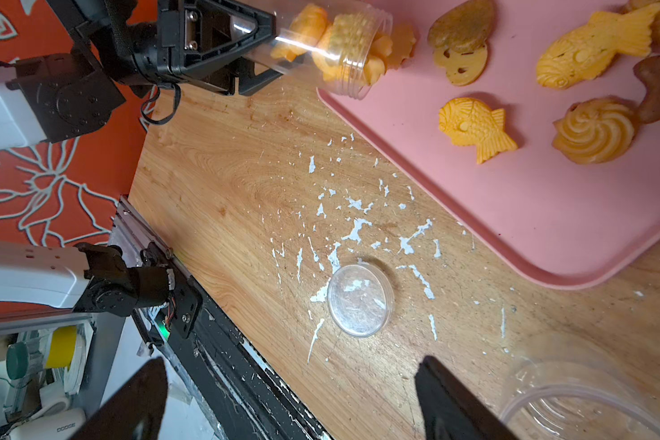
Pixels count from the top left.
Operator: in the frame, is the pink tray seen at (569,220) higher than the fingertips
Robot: yes
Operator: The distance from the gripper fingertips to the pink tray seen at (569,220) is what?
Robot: 227 millimeters
